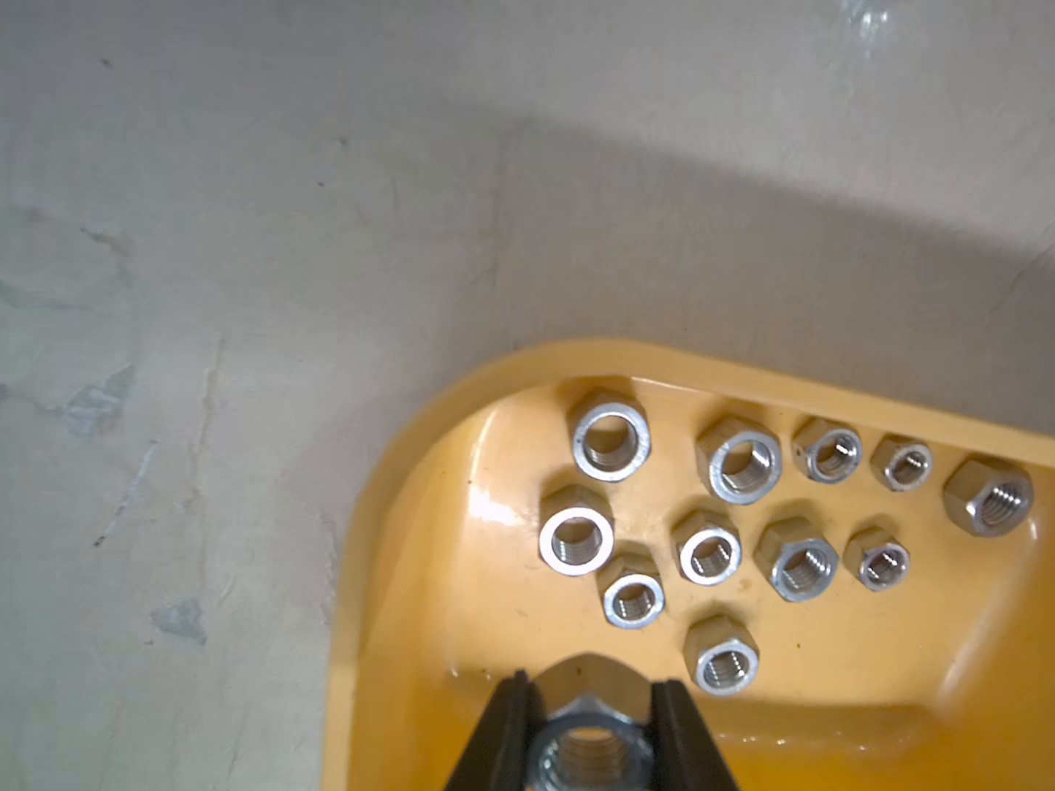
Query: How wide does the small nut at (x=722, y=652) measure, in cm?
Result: 2.5
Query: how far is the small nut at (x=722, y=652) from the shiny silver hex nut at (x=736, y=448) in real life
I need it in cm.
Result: 6.8
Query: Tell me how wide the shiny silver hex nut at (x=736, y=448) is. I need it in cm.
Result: 2.7
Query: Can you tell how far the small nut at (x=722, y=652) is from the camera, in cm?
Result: 17.2
